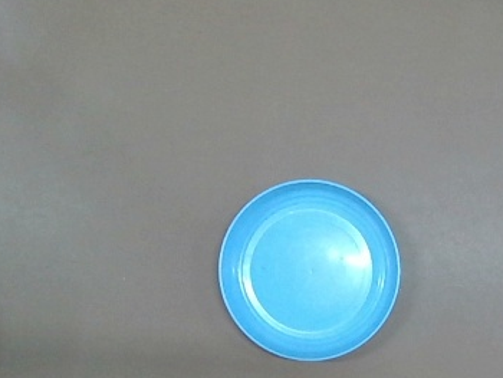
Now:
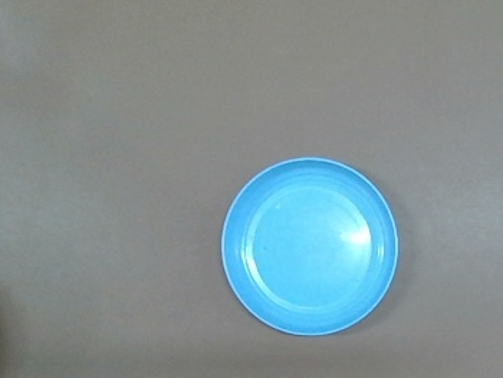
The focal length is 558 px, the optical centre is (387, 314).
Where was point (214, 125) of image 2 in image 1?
[220, 138]
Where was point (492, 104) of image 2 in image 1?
[501, 141]
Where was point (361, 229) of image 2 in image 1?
[363, 255]
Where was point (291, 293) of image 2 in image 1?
[286, 316]
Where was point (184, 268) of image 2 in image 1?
[176, 281]
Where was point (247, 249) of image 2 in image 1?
[245, 268]
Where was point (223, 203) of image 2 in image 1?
[222, 218]
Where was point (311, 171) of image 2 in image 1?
[316, 193]
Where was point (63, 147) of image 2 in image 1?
[58, 147]
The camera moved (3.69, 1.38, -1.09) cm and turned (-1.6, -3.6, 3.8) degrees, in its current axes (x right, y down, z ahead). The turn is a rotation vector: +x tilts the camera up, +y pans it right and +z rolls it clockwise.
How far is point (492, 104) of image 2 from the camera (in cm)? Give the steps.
Match in image 1: (501, 141)
Lens distortion: small
Corrected for the turn = (501, 141) rotated by (1.6, 3.6, -3.8) degrees = (527, 113)
Shift in x = 527 - 492 = 35 px
Pixels from centre = 527 - 387 = 140 px
Depth = (focal length * move right - pixels from centre * move ahead) / shift = (558 * 3.69 - 140 * (-1.09)) / 35 = (2059.02 - (-152.6)) / 35 = 2211.62 / 35 = 63.2 cm
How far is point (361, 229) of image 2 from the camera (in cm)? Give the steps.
Match in image 1: (363, 255)
Lens distortion: small
Corrected for the turn = (363, 255) rotated by (1.6, 3.6, -3.8) degrees = (394, 240)
Shift in x = 394 - 361 = 33 px
Pixels from centre = 394 - 387 = 7 px
Depth = (focal length * move right - pixels from centre * move ahead) / shift = (558 * 3.69 - 7 * (-1.09)) / 33 = (2059.02 - (-7.63)) / 33 = 2066.65 / 33 = 62.6 cm
